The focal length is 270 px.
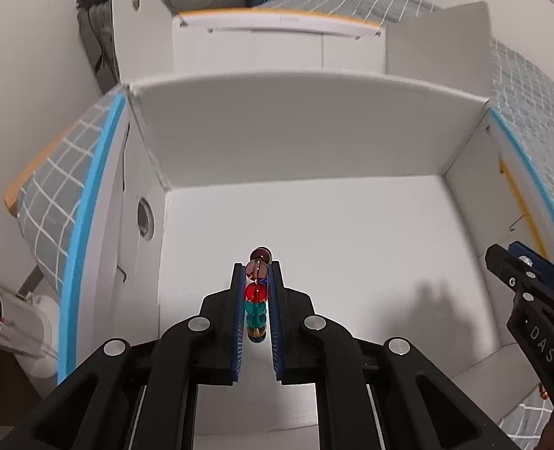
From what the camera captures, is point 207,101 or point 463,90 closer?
point 207,101

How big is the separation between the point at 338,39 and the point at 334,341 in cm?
43.1

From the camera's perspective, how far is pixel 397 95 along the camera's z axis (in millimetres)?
189

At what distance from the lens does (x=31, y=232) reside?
0.744ft

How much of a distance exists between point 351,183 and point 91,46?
0.717 metres

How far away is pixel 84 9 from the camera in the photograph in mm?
365

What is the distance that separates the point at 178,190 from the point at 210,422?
0.693 ft

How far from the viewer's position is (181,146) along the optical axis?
0.674 feet

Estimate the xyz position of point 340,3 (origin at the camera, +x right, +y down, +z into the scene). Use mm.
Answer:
(221, -692, 632)

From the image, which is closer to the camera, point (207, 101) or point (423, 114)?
point (207, 101)

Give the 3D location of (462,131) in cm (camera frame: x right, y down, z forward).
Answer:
(20.0, -9.4, 22.7)

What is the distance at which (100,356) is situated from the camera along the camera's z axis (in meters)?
0.054

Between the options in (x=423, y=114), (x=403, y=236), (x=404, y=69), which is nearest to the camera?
(x=423, y=114)

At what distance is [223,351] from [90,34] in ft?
2.485

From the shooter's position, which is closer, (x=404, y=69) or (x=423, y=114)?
(x=423, y=114)

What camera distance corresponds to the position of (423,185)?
0.927ft

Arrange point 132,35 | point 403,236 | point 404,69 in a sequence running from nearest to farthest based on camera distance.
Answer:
point 132,35 < point 403,236 < point 404,69

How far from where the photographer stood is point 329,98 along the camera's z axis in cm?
18.7

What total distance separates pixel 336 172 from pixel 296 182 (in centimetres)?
4.2

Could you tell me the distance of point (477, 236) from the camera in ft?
0.797

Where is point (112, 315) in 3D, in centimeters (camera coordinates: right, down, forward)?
(-8.7, 5.0, 12.1)

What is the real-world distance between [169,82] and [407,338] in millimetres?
272

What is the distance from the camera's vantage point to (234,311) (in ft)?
0.272
